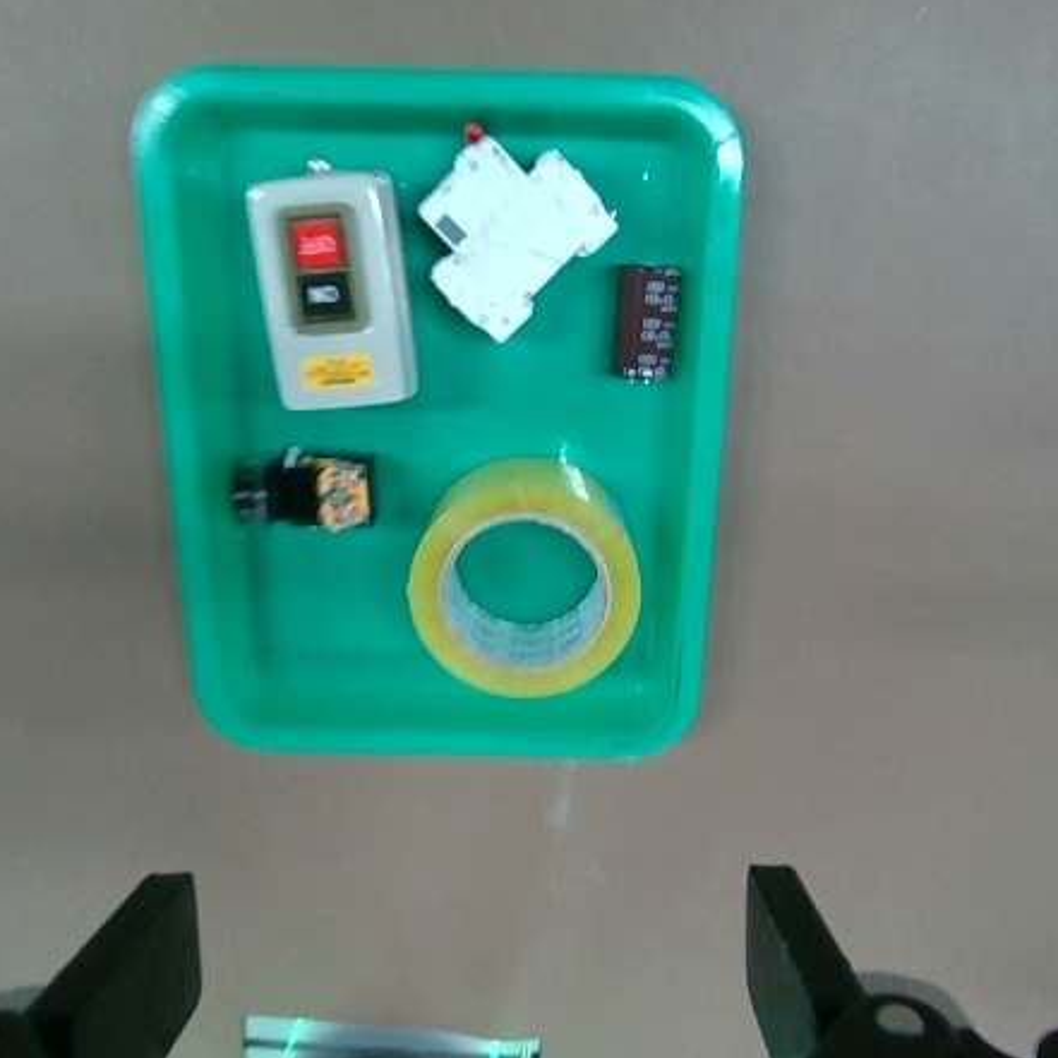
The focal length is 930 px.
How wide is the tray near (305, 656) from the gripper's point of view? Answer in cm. 26.2 cm.
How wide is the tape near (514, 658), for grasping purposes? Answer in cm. 10.8 cm.
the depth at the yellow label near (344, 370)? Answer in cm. 40.7 cm.
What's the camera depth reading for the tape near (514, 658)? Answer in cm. 46.6 cm.
